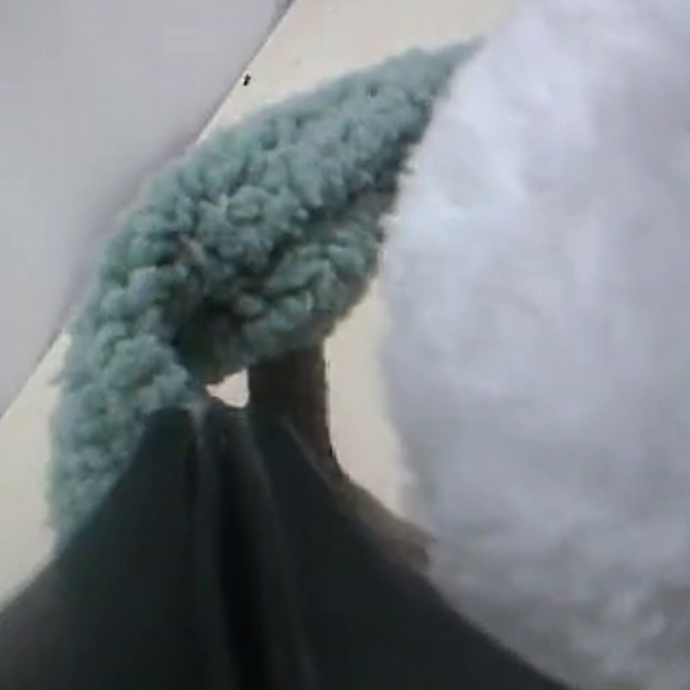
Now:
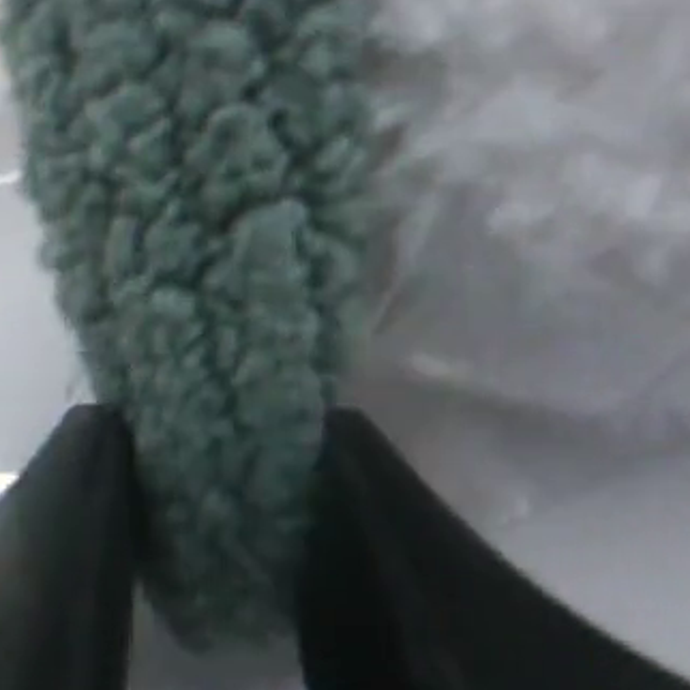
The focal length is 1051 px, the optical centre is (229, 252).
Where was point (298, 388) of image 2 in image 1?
moved
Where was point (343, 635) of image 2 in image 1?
on the gripper
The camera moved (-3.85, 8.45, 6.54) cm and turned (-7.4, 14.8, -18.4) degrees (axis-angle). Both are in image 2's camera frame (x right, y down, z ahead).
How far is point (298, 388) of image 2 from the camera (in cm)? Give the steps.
Match in image 1: it moved, so can't triangulate
Depth by eye ~ 10.6 cm
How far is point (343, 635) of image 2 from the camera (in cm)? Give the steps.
Match in image 1: it moves with the camera, so can't triangulate
Depth by eye ~ 10.6 cm
